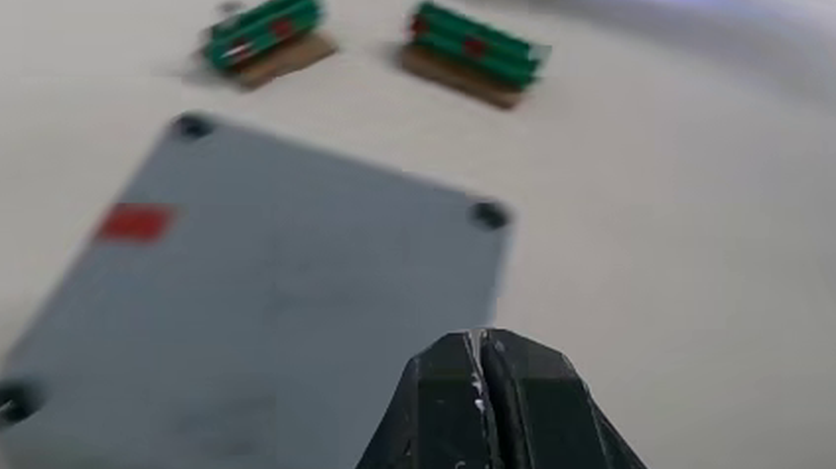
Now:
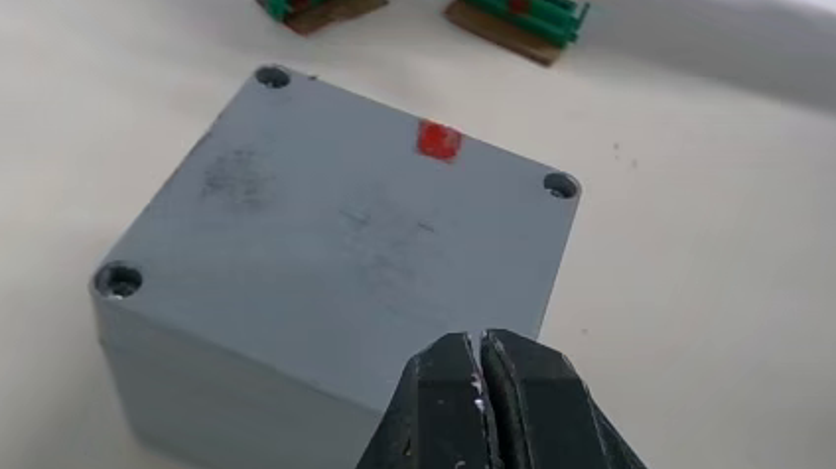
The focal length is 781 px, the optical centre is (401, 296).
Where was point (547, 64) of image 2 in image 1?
[505, 108]
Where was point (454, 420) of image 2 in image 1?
on the gripper
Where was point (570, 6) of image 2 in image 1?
[528, 48]
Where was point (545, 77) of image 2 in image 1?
[502, 122]
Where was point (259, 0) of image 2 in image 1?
[198, 56]
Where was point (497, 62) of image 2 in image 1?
[452, 107]
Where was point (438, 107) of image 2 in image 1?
[391, 157]
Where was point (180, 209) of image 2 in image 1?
[91, 295]
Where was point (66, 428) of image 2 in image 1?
out of view
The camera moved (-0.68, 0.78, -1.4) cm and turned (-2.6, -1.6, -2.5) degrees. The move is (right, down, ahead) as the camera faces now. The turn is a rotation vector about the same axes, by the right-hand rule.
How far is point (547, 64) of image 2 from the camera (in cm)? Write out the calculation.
Same point in image 1: (505, 108)
Lens distortion: small
Without the rotation = (505, 108) rotated by (2.6, 1.6, 2.5) degrees = (538, 74)
Disparity in y = 74 - 64 = 10 px
Pixels from centre = 74 - 296 = -222 px
Depth = (focal length · move down - pixels from centre · move ahead) / disparity = (781 · 0.78 - (-222) · (-1.4)) / 10 = (609.18 - 310.8) / 10 = 298.38 / 10 = 29.8 cm
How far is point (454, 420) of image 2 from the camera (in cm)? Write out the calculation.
Same point in image 1: it moves with the camera, so can't triangulate
Depth by eye ≈ 7.2 cm
